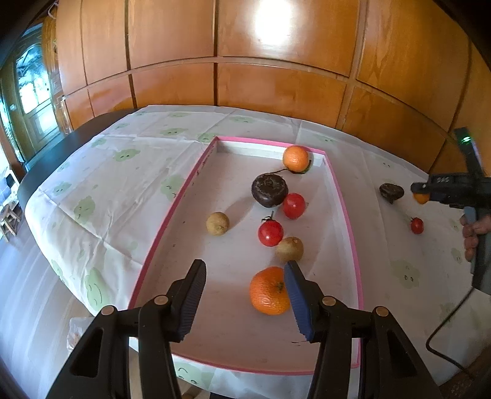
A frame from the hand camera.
Under the convention that brightness falls off with distance from the lens in a depth image, which object shows up more dimly, the orange @ 268,294 or the dark fruit @ 270,189?
A) the dark fruit
B) the orange
Answer:
A
If you scatter-plot the objects' pixel coordinates on matplotlib's default y-up axes without inverting them, which of the orange @ 268,294 or the dark fruit @ 270,189 is plotted lower?
A) the orange
B) the dark fruit
Answer:
B
Does the dark fruit @ 270,189 fail to be farther from the camera than the orange @ 268,294?
A) yes
B) no
Answer:
B
